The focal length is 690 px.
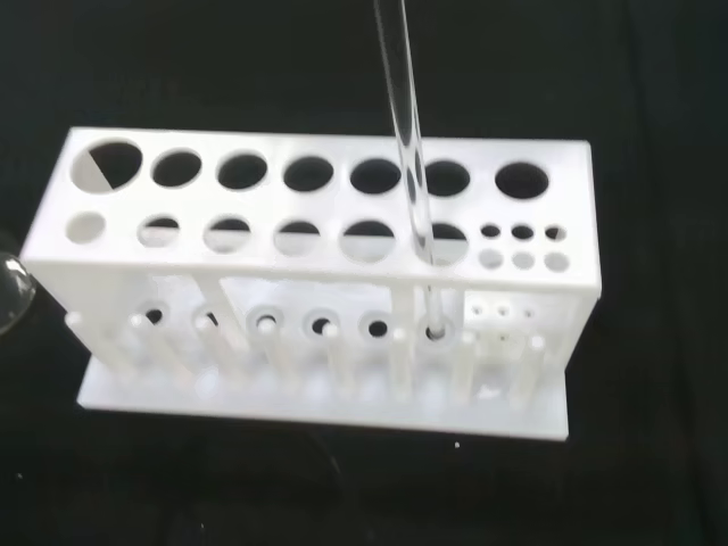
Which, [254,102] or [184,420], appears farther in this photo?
[254,102]

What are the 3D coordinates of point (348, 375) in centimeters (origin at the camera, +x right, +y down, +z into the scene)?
(-0.9, 4.7, 31.5)

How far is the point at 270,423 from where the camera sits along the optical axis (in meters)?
0.328

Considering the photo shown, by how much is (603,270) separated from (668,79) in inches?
5.74

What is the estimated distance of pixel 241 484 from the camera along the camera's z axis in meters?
0.315

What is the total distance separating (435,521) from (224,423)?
107 mm

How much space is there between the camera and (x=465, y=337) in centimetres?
27.0

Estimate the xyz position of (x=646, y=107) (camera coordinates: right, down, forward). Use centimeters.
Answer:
(16.4, -9.8, 41.3)

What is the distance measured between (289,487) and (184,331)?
0.096m

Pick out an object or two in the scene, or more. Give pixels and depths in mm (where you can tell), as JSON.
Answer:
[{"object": "rod", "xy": [407, 171], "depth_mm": 234}, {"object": "rack", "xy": [137, 273]}]

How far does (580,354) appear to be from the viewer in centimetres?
33.6

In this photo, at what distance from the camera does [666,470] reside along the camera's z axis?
12.06 inches

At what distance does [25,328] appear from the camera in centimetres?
36.3

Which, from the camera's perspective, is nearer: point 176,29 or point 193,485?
point 193,485

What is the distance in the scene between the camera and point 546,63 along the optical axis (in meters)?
0.436

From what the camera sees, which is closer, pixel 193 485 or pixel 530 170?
pixel 530 170

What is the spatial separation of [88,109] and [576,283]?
1.083 feet

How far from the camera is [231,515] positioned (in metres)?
0.308
